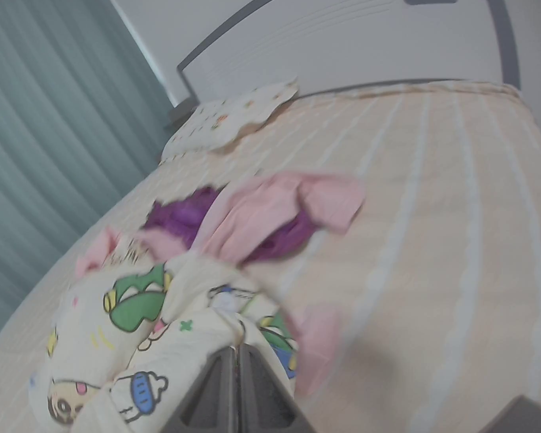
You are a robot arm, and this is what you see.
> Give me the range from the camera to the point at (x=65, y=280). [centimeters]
42.0 cm.
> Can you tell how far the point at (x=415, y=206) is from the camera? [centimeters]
21.0 cm.
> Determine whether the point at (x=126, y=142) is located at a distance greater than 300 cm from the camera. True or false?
False.
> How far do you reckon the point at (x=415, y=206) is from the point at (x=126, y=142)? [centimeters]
156.1 cm.
